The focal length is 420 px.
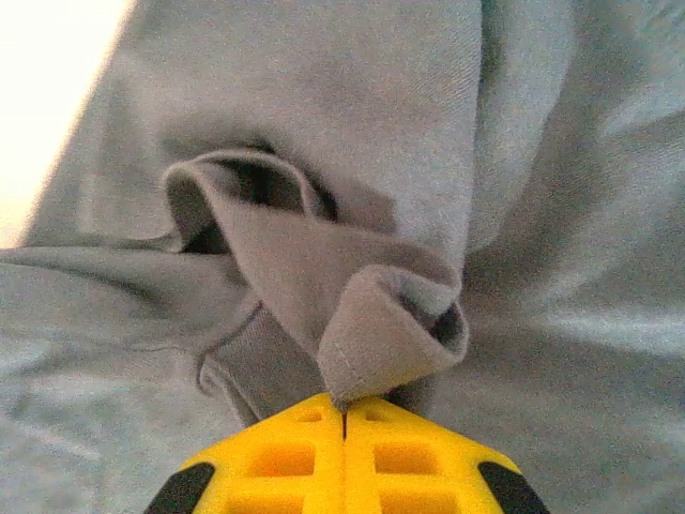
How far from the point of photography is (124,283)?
16.8cm

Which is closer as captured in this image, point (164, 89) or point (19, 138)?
point (164, 89)

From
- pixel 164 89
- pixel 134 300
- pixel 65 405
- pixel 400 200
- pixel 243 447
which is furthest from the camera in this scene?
pixel 65 405

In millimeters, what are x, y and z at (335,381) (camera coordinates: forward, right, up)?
(81, 0, -24)

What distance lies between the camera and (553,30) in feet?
0.351

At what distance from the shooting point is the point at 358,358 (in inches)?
3.14

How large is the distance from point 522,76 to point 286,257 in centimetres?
7.9

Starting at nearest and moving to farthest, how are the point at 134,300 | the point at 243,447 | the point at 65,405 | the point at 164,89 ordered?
the point at 243,447 → the point at 164,89 → the point at 134,300 → the point at 65,405

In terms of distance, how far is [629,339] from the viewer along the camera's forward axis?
4.28 inches

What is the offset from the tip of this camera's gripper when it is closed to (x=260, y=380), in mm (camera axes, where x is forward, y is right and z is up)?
(55, -29, -8)

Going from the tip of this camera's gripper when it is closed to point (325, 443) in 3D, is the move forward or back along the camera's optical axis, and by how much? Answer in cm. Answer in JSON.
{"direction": "back", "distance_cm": 2.4}

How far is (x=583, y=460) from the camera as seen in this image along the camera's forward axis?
11.9 centimetres

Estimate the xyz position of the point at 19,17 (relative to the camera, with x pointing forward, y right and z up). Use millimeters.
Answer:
(191, -145, 110)

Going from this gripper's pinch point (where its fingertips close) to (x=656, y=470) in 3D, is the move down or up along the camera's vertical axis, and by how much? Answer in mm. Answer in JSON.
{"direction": "down", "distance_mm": 22}

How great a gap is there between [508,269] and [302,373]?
0.076 m

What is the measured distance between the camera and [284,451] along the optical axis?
0.071 metres

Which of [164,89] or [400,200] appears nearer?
[400,200]

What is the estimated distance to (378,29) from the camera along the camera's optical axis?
0.368 ft

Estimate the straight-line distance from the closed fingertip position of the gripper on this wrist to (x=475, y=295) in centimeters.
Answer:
5.6

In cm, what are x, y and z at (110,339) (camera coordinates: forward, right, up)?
(17.1, -9.3, -3.3)

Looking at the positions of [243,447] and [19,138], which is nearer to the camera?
[243,447]

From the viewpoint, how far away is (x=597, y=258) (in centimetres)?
10.9

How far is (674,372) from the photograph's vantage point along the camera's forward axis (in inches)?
4.20

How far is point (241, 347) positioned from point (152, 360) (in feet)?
0.155

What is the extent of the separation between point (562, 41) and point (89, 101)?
17.2 cm

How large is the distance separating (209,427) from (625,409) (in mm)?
144

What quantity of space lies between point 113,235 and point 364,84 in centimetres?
11.3
